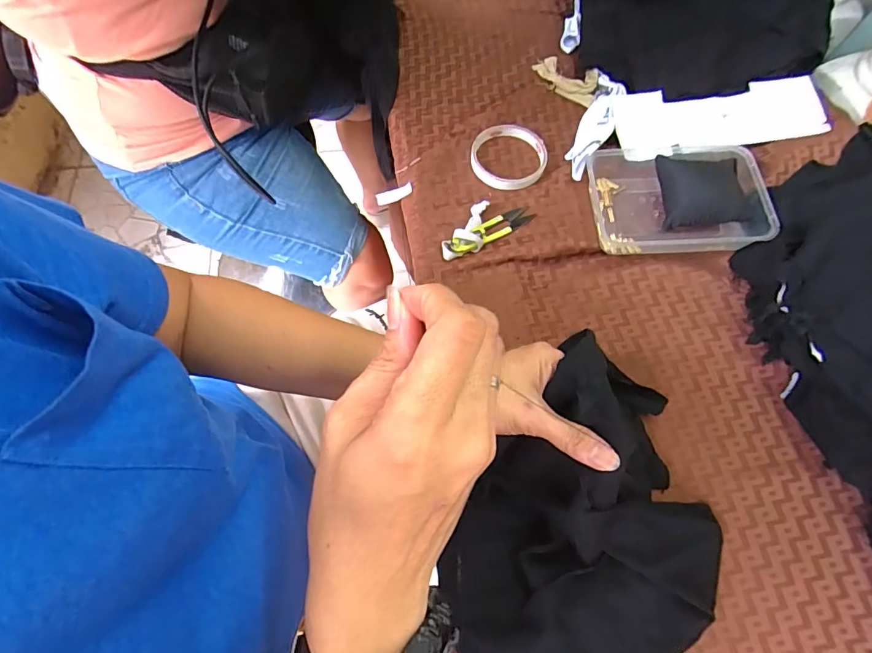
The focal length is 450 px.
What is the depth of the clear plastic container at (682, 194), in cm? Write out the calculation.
Edges: (590, 203), (770, 197)
True span ≈ 18.8 cm
Span in pixels = √((770 − 590)² + (203 − 197)²) = 180 px
Depth = focal length × true span ÷ span in pixels = 450 × 18.8 ÷ 180 = 47.0 cm
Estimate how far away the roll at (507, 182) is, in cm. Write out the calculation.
Edges: (469, 157), (548, 157)
True span ≈ 8.9 cm
Span in pixels = 548 − 469 = 79 px
Depth = focal length × true span ÷ span in pixels = 450 × 8.9 ÷ 79 = 50.7 cm
